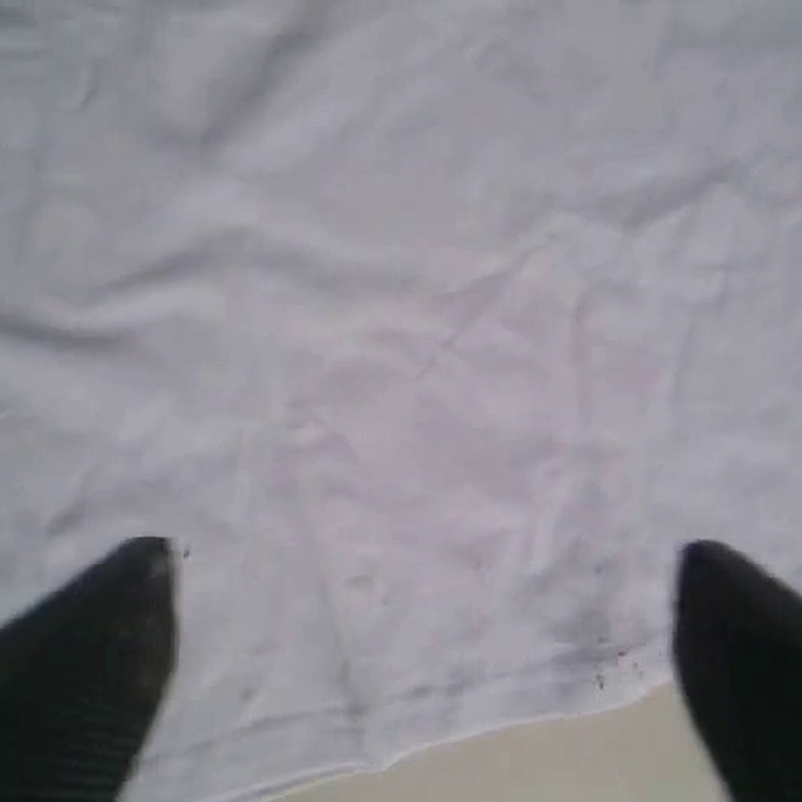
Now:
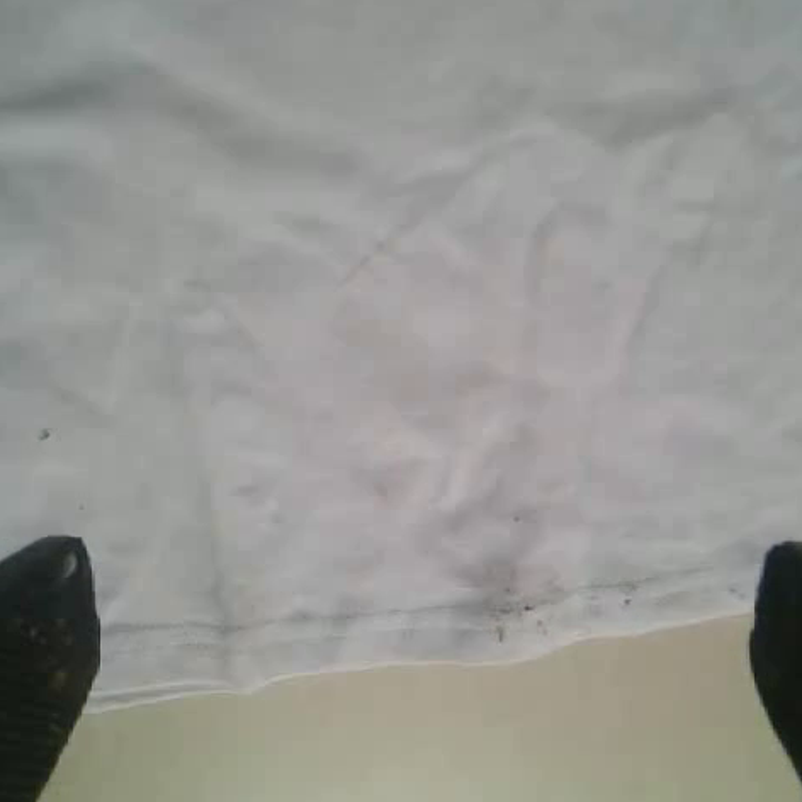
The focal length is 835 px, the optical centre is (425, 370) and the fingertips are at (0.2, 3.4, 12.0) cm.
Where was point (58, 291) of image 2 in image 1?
[186, 427]
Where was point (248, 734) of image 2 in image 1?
out of view
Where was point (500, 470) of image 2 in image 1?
[576, 529]
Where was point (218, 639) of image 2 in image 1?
[350, 722]
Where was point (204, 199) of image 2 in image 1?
[297, 330]
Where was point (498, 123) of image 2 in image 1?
[531, 225]
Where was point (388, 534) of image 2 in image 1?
[486, 602]
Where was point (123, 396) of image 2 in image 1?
[247, 510]
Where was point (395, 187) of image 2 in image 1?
[451, 293]
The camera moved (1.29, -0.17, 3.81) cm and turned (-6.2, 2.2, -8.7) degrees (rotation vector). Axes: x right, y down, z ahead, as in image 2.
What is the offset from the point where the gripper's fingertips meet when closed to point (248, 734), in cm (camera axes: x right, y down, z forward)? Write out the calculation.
Same point in image 1: out of view, so can't triangulate
Depth ~ 28.7 cm
Right of the camera = (x - centre x) * depth / focal length = (248 - 425) * 28.7 / 835 = -6.1 cm
Down from the camera = (y - centre y) * depth / focal length = (734 - 370) * 28.7 / 835 = 12.5 cm
From the fingertips = (right, down, depth) - fingertips = (-6.1, 12.5, 28.7) - (0.2, 3.4, 12.0) = (-6.3, 9.1, 16.7) cm
Between the fingers? no
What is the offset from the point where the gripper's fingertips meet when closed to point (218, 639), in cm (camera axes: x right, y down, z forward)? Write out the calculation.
Same point in image 1: (350, 722)
Lens distortion: small
Without the rotation = (350, 722) rotated by (6.2, -2.2, 8.7) degrees = (277, 605)
Disparity in x = 277 - 218 = 59 px
Pixels from centre = 277 - 425 = -148 px
Depth = (focal length * move right - pixels from centre * move ahead) / disparity = (835 * 1.29 - (-148) * 3.81) / 59 = (1077.15 - (-563.88)) / 59 = 1641.03 / 59 = 27.8 cm
Right of the camera = (x - centre x) * depth / focal length = (218 - 425) * 27.8 / 835 = -6.9 cm
Down from the camera = (y - centre y) * depth / focal length = (639 - 370) * 27.8 / 835 = 9.0 cm
From the fingertips = (right, down, depth) - fingertips = (-6.9, 9.0, 27.8) - (0.2, 3.4, 12.0) = (-7.1, 5.6, 15.8) cm
Between the fingers? no
